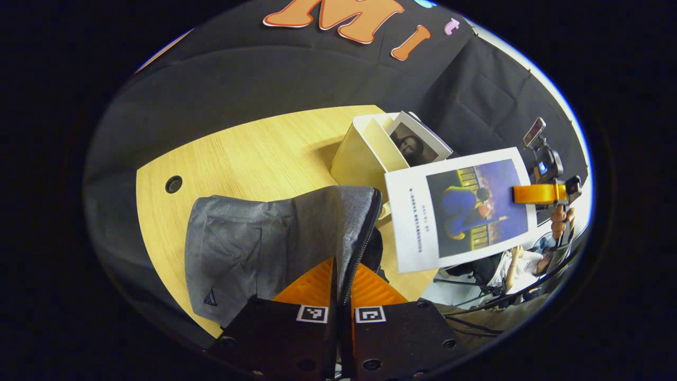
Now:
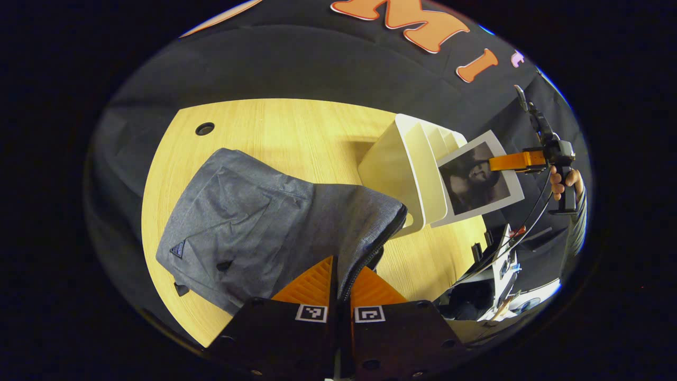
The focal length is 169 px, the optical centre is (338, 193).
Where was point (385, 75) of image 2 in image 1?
[324, 76]
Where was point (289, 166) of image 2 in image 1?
[269, 193]
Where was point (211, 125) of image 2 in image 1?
[178, 177]
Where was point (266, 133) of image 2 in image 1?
[235, 167]
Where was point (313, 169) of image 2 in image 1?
[295, 188]
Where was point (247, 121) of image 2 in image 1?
[211, 161]
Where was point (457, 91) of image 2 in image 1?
[395, 71]
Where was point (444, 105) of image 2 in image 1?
[385, 86]
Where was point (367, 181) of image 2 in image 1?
[345, 183]
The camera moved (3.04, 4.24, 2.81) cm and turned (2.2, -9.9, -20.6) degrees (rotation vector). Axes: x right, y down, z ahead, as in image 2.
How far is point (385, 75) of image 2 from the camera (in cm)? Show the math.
Match in image 1: (324, 76)
Lens distortion: too large to triangulate
Estimated depth ≈ 42.9 cm
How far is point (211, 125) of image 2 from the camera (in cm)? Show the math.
Match in image 1: (178, 177)
Lens distortion: too large to triangulate
Estimated depth ≈ 35.0 cm
